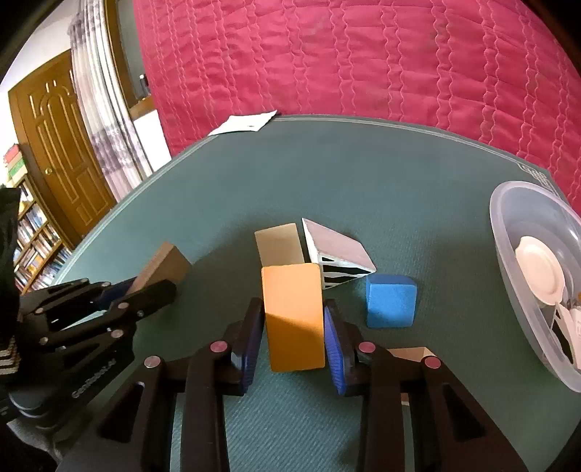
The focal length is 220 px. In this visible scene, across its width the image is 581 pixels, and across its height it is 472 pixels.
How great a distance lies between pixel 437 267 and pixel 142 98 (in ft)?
6.22

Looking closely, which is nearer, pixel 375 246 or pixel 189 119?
pixel 375 246

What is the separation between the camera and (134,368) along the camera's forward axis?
11.8 cm

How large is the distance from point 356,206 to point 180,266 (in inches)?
6.31

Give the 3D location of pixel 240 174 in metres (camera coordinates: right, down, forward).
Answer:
(-0.067, -0.096, 0.284)

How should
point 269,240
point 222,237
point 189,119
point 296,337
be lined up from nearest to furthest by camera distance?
point 296,337 < point 269,240 < point 222,237 < point 189,119

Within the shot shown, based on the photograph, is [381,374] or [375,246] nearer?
[381,374]

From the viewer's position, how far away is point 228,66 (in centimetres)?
42.1

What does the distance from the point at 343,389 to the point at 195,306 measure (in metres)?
0.13

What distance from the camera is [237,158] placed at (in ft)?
1.06

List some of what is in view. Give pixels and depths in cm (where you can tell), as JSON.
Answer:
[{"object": "clear plastic bowl", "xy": [508, 232]}, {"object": "orange block", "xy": [293, 315], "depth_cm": 10.6}, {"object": "tan block", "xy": [409, 353], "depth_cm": 9.2}, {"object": "blue cube", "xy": [390, 301], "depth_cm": 11.7}, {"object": "cream wedge", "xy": [279, 243], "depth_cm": 15.4}]

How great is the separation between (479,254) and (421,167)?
0.460 feet

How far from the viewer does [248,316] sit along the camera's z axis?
9.9 cm

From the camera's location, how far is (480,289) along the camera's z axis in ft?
0.39

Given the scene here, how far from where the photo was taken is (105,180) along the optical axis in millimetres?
1636

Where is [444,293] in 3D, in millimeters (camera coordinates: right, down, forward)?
(105, 33, 125)

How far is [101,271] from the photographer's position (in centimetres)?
20.3

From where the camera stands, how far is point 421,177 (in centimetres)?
21.6
